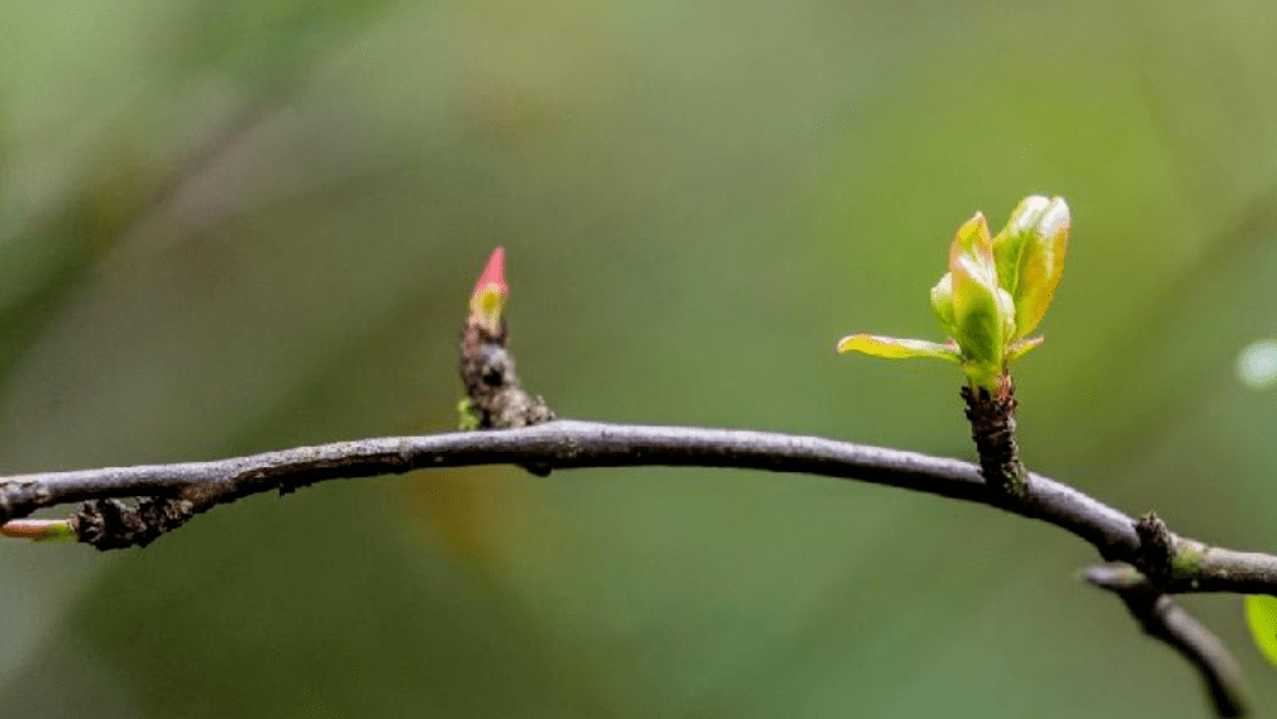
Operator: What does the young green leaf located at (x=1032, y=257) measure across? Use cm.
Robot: 0.7 cm
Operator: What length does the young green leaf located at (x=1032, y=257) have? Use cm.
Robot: 1.4 cm
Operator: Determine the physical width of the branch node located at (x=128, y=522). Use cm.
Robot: 0.4 cm
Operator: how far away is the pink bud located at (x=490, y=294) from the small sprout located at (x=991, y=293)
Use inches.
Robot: 2.1 in
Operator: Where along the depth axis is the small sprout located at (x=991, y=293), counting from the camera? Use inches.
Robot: 7.3 in
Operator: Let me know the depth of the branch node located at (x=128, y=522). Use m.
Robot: 0.173 m
